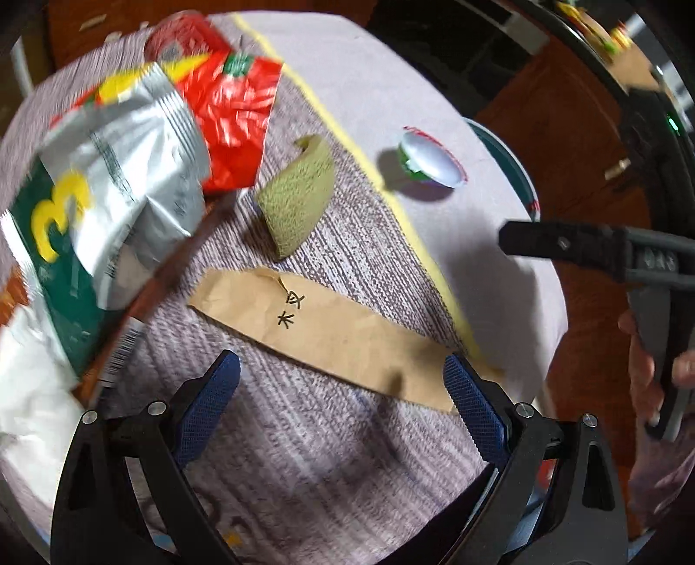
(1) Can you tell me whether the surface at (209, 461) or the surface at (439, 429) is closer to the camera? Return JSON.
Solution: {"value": "surface at (209, 461)"}
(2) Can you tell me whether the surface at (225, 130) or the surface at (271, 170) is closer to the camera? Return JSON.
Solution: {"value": "surface at (225, 130)"}
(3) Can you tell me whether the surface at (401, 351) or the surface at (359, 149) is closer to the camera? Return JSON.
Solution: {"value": "surface at (401, 351)"}
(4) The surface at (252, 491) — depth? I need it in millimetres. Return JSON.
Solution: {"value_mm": 100}
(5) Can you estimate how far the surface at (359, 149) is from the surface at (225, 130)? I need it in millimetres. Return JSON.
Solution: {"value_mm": 119}
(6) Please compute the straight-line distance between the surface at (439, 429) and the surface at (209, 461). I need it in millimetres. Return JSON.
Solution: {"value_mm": 134}
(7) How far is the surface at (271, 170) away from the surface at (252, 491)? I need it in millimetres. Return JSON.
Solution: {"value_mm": 189}
